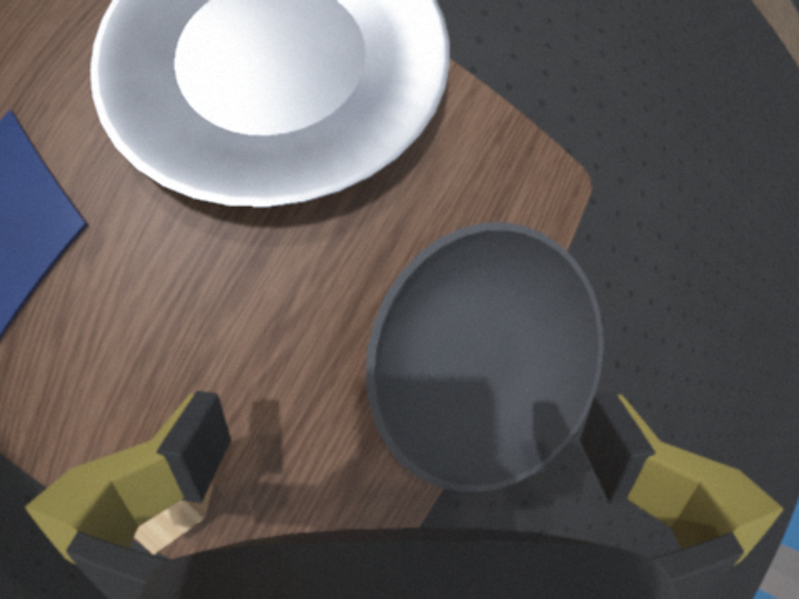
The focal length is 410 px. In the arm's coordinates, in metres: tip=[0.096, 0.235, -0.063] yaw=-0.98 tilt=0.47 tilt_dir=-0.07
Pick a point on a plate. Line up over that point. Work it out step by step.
Plate: at (267, 90)
Spot straight below the gripper: (374, 392)
Offset right in the image ~ -0.039 m
Offset up in the image ~ 0.116 m
Image right, in the arm's axes = (cos(yaw), sin(yaw)) = (cos(-0.98), sin(-0.98)) = (0.557, -0.830)
Image up, in the arm's axes = (-sin(yaw), cos(yaw)) = (0.830, 0.557)
Move = offset right * image right + offset up * image up = -0.039 * (0.557, -0.830) + 0.116 * (0.830, 0.557) = (0.075, 0.097) m
Goal = tip + move = (0.096, 0.235) + (0.075, 0.097) = (0.171, 0.332) m
Length of the move = sqrt(0.075**2 + 0.097**2) = 0.123 m
Lined up to begin with (within 0.02 m)? 0.123 >= 0.02, so no
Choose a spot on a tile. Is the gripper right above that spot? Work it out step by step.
Tile: at (0, 228)
Spot straight below the gripper: (374, 392)
Offset right in the image ~ -0.160 m
Offset up in the image ~ 0.063 m
Image right, in the arm's axes = (cos(yaw), sin(yaw)) = (cos(-0.98), sin(-0.98)) = (0.557, -0.830)
Image up, in the arm's axes = (-sin(yaw), cos(yaw)) = (0.830, 0.557)
Move = offset right * image right + offset up * image up = -0.160 * (0.557, -0.830) + 0.063 * (0.830, 0.557) = (-0.037, 0.168) m
Goal = tip + move = (0.096, 0.235) + (-0.037, 0.168) = (0.059, 0.403) m
Length of the move = sqrt((-0.037)**2 + 0.168**2) = 0.172 m
Lined up (within 0.02 m)? 0.172 >= 0.02, so no
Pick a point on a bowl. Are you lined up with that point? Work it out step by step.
Bowl: at (485, 356)
Spot straight below the gripper: (374, 392)
Offset right in the image ~ 0.058 m
Offset up in the image ~ 0.004 m
Image right, in the arm's axes = (cos(yaw), sin(yaw)) = (cos(-0.98), sin(-0.98)) = (0.557, -0.830)
Image up, in the arm's axes = (-sin(yaw), cos(yaw)) = (0.830, 0.557)
Move = offset right * image right + offset up * image up = 0.058 * (0.557, -0.830) + 0.004 * (0.830, 0.557) = (0.036, -0.046) m
Goal = tip + move = (0.096, 0.235) + (0.036, -0.046) = (0.132, 0.189) m
Length of the move = sqrt(0.036**2 + (-0.046)**2) = 0.058 m
Lined up (within 0.02 m)? 0.058 >= 0.02, so no
